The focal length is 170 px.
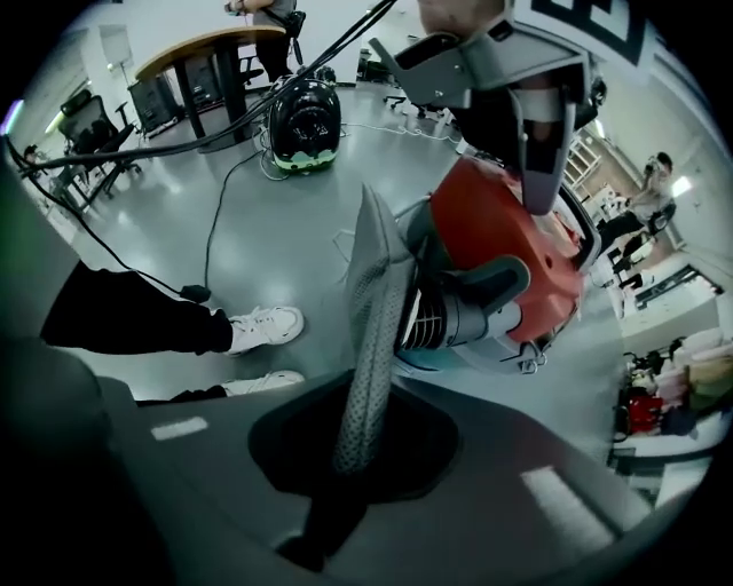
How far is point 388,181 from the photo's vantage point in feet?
2.548

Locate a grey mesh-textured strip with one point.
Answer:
(372, 322)

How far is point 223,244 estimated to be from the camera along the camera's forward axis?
0.504 meters

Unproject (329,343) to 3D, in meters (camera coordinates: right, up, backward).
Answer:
(-0.101, -0.156, -0.450)

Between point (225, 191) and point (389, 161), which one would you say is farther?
point (389, 161)

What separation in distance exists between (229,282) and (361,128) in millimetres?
1364

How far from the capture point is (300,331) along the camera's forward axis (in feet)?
1.409

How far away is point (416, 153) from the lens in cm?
97.3

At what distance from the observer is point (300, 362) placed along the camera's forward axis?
0.419 m

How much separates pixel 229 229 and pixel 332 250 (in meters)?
0.411

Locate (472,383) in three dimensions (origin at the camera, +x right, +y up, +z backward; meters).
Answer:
(0.350, -0.321, -0.471)

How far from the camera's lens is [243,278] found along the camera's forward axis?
0.475 meters

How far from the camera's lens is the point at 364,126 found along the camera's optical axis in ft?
3.462

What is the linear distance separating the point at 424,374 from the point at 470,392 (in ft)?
0.610

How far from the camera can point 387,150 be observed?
3.019 ft

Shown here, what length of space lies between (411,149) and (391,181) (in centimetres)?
51.7

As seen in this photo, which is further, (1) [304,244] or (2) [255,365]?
(1) [304,244]

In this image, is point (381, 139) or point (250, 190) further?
point (381, 139)
